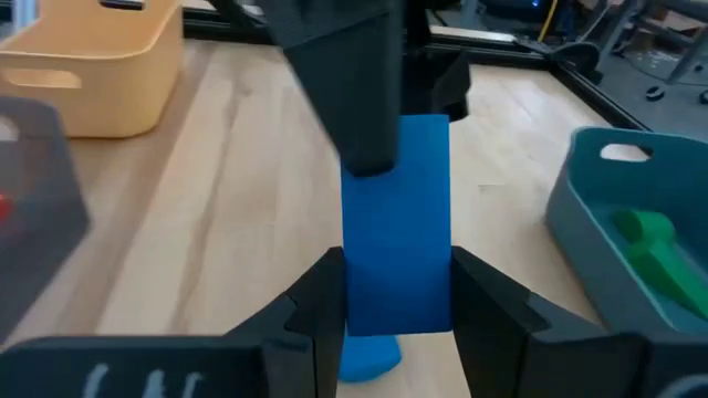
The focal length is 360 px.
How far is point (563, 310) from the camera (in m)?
0.07
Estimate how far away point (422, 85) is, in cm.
14.5
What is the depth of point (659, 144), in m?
0.30
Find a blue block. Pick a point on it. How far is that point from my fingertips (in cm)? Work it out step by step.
Where the fingertips would meet: pixel (389, 262), depth ≈ 10.9 cm
Blue block: pixel (394, 202), depth ≈ 9.8 cm
Forward = object depth - fingertip depth = 9.8 - 10.9 = -1.1 cm
Right of the fingertips ≈ 0.0 cm
Down from the fingertips ≈ -1.8 cm
Straight-line distance = sqrt(forward^2 + right^2 + down^2) = sqrt((-1.1)^2 + 0.0^2 + (-1.8)^2) = 2.1 cm
